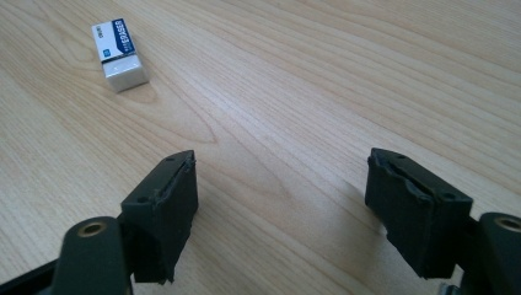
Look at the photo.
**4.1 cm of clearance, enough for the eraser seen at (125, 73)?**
yes

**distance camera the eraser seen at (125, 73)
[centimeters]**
12.8

